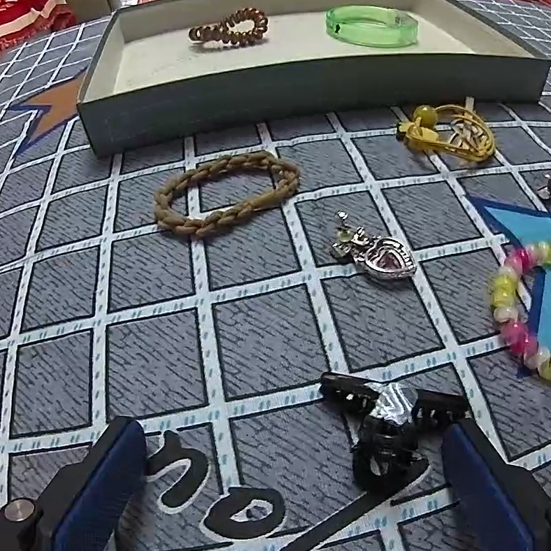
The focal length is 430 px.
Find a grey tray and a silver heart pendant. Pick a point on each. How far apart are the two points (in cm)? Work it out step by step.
Grey tray: pixel (310, 96), depth ≈ 20.9 cm
Silver heart pendant: pixel (377, 250), depth ≈ 15.5 cm
Offset in the image plane ≈ 9.2 cm
Depth offset = 20.9 − 15.5 = 5.4 cm
Distance = √(offset in the image plane² + depth offset²) = √(9.2² + 5.4²) = 10.7 cm
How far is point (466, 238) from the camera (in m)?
0.165
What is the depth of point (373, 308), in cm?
14.6
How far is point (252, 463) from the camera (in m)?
0.116
